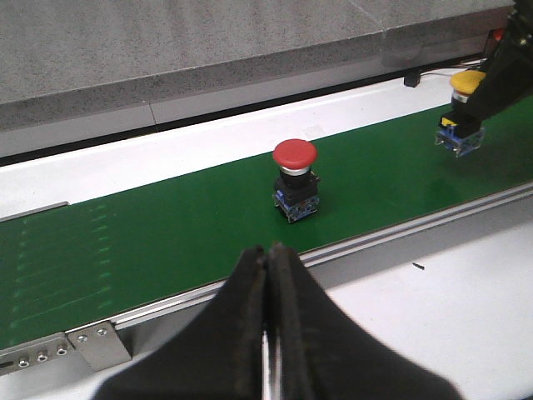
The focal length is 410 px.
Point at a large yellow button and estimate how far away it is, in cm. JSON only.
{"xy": [465, 81], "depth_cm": 36.2}
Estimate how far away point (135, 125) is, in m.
0.62
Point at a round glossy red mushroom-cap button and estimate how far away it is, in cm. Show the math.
Pixel: (293, 153)
Edges: (273, 154), (316, 154)
Size in pixels = 316 − 273 = 43 px
Physical size ≈ 3.7 cm
Distance from the camera = focal length × physical size ÷ size in pixels = 410 × 3.7 ÷ 43 = 35.3 cm
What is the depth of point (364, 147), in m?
0.46
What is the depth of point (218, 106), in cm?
64.0
